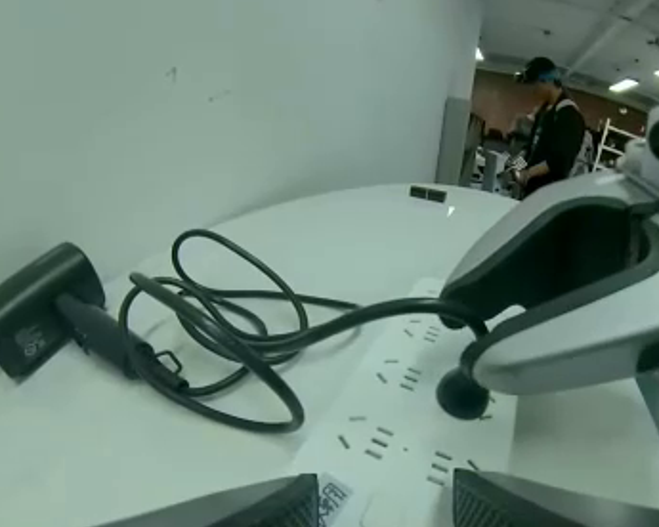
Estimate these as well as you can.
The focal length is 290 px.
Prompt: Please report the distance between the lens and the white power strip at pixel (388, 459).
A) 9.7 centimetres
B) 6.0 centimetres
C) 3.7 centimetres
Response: A) 9.7 centimetres

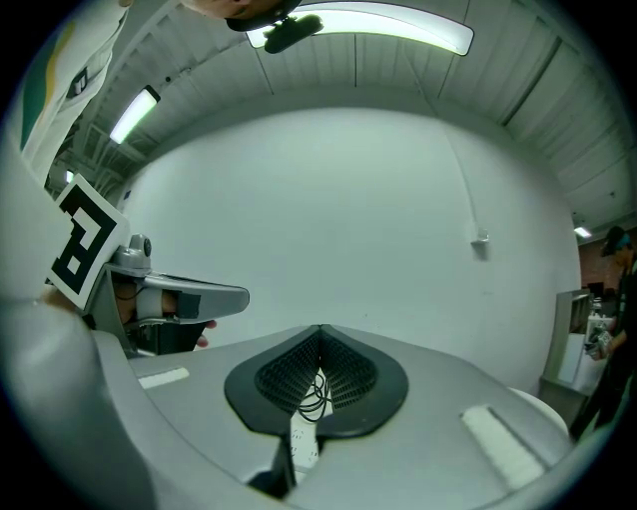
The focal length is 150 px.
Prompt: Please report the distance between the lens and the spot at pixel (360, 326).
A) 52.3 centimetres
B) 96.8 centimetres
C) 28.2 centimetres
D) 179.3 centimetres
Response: A) 52.3 centimetres

